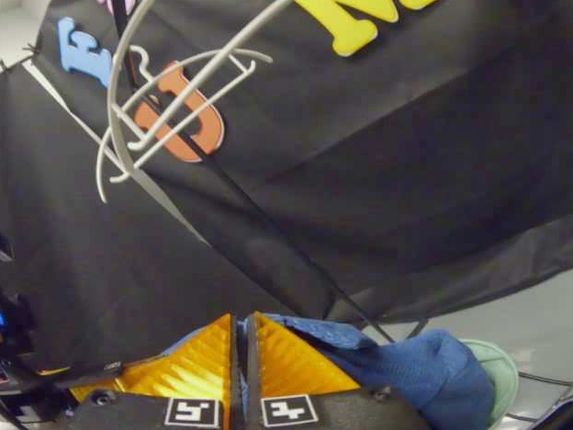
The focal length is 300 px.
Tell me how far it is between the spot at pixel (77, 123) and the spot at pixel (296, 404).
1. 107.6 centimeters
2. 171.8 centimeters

1. 107.6 centimeters

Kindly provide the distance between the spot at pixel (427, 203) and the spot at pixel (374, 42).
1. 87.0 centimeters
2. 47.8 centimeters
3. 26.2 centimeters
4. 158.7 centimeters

2. 47.8 centimeters

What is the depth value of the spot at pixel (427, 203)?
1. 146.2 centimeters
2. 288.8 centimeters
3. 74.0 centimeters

3. 74.0 centimeters

